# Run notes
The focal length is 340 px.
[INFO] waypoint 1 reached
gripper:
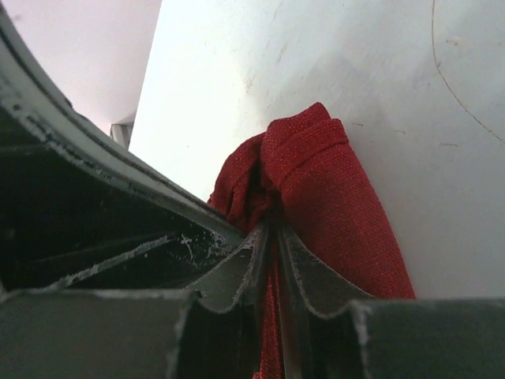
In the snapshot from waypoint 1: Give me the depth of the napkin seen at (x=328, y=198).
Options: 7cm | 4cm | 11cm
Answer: 11cm
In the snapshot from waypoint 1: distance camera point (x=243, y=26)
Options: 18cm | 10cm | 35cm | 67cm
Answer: 18cm
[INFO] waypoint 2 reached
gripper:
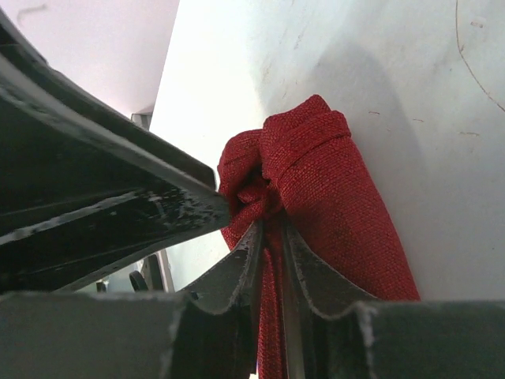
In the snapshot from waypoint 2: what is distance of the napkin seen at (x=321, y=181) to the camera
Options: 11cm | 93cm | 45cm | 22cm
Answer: 11cm
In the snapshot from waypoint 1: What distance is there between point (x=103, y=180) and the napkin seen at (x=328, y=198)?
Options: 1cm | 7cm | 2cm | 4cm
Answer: 7cm
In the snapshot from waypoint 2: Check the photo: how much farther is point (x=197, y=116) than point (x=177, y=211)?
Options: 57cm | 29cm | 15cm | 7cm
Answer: 15cm
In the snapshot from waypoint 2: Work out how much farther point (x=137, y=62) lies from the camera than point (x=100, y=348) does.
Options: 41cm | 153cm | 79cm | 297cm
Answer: 41cm
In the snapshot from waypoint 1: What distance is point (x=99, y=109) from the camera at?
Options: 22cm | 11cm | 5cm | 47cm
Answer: 47cm
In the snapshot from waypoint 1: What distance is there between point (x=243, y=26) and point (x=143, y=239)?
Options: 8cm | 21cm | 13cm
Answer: 13cm
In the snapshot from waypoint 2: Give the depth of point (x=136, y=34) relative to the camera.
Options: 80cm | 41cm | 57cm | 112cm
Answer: 41cm
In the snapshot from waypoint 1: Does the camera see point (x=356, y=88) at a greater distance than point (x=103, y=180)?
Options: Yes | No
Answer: Yes
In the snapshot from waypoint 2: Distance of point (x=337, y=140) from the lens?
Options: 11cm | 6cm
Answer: 11cm
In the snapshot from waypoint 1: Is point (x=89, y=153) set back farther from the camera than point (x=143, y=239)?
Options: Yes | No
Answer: No
